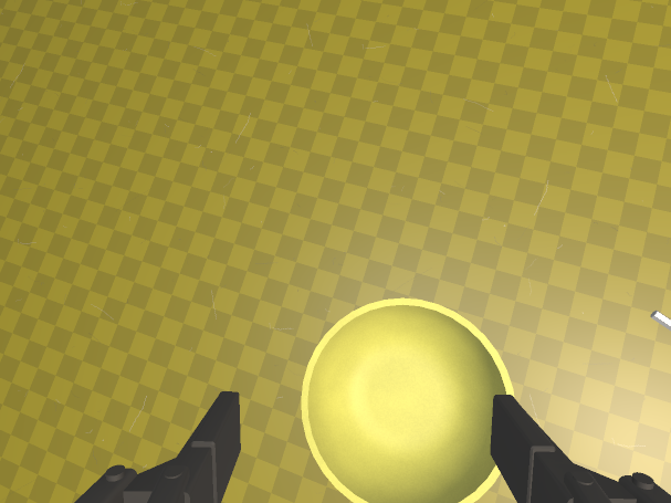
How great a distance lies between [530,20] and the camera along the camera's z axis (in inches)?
9.57

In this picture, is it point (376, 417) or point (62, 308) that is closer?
point (376, 417)

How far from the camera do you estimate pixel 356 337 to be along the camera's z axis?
0.210 meters

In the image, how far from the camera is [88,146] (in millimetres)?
272

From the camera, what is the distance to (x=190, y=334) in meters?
0.238

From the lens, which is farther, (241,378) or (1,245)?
(1,245)

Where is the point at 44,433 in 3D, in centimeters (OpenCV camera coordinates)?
(-16.0, 10.0, 24.0)

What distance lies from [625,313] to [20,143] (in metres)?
0.362

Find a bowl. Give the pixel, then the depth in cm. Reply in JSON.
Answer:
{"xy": [404, 407], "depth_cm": 21.0}

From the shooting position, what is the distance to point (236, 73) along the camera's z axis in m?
0.266

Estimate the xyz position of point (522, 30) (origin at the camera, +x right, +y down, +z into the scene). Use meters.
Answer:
(0.104, -0.123, 0.243)

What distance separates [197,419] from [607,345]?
0.674 ft

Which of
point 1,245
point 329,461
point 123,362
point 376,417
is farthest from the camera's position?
point 1,245

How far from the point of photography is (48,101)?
0.284 metres

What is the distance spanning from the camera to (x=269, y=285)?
0.776 ft

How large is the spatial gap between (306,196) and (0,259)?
19.4 cm

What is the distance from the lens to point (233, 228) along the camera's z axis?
246mm

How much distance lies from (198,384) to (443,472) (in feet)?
0.424
